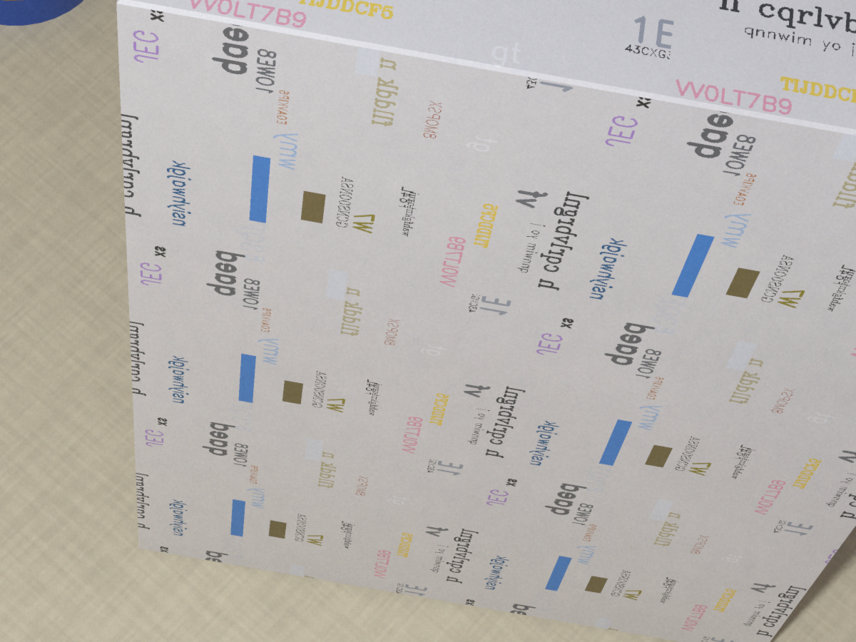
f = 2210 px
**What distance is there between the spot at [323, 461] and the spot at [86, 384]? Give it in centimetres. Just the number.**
13.1

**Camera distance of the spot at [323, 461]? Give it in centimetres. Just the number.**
60.0

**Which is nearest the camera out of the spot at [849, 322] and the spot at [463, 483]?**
spot at [849, 322]

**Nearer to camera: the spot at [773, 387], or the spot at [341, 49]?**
spot at [341, 49]

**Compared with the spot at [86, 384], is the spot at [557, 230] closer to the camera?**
yes

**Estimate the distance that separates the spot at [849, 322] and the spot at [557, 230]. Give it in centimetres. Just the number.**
7.1

